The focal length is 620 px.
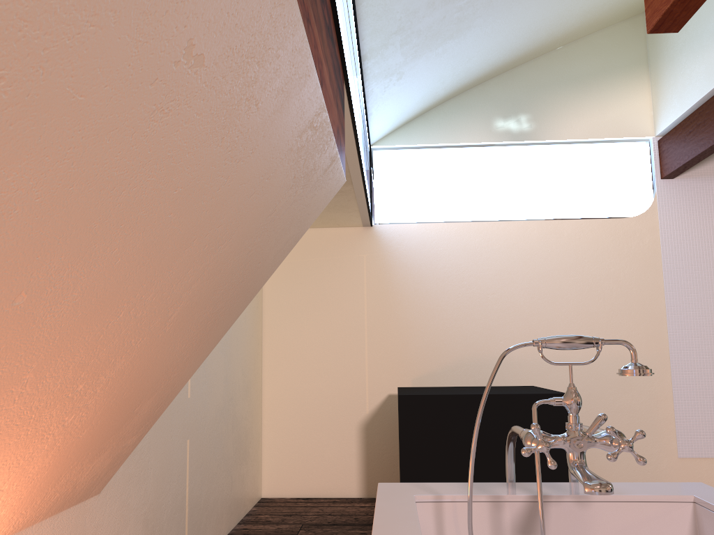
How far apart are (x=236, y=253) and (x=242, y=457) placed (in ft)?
8.38

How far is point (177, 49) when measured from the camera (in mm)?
827

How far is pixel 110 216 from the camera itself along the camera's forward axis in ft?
3.10

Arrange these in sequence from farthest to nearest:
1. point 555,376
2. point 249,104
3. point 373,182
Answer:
1. point 373,182
2. point 555,376
3. point 249,104

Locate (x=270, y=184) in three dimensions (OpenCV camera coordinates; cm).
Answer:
(-20, -25, 145)

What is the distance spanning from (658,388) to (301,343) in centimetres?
248

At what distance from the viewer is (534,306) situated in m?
4.34

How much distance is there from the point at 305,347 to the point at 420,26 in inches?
88.2

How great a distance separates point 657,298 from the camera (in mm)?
4300

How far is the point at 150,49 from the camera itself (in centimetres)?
78

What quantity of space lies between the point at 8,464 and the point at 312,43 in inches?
40.8

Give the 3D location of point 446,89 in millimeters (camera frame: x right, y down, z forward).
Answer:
(637, -1441, 4390)

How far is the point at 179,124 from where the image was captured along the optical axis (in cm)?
95

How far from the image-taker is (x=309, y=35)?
1196 millimetres

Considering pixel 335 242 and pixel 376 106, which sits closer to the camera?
pixel 376 106

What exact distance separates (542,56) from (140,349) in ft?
13.7

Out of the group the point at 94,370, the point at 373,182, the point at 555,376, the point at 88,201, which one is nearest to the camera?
the point at 88,201

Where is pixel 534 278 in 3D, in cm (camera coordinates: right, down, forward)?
(125, -9, 437)

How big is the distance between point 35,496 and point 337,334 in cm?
299

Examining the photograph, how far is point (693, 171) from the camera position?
4406mm

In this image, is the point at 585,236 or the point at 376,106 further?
the point at 585,236

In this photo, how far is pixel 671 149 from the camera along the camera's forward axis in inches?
167

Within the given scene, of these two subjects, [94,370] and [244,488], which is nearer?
[94,370]
